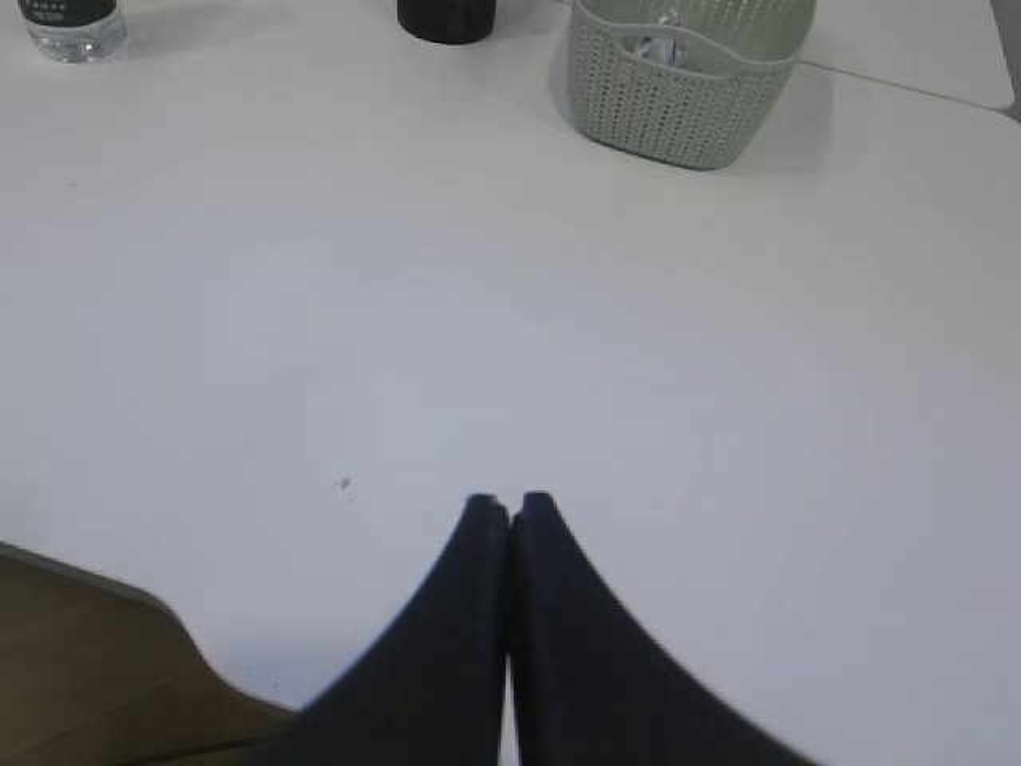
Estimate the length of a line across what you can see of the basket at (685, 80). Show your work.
Physical size ~ 14.1 cm
Opposite edges: (567, 85), (785, 85)
Apparent size = 785 - 567 = 218 px
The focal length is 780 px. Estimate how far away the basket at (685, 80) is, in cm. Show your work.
Distance from the camera = focal length * physical size / apparent size = 780 * 14.1 / 218 = 50.4 cm
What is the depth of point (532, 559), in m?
0.095
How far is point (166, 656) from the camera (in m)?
0.326
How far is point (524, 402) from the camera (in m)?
0.402
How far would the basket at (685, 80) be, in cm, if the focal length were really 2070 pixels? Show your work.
Distance from the camera = focal length * physical size / apparent size = 2070 * 14.1 / 218 = 133.9 cm
